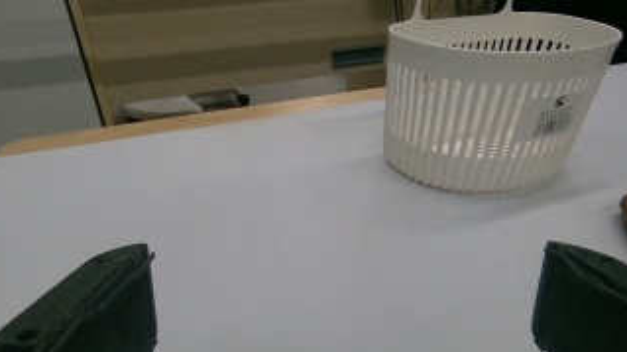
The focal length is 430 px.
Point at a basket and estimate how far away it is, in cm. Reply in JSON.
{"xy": [496, 97], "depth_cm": 26.5}
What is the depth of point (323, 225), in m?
0.287
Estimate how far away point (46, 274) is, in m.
0.250
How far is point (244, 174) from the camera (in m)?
0.346
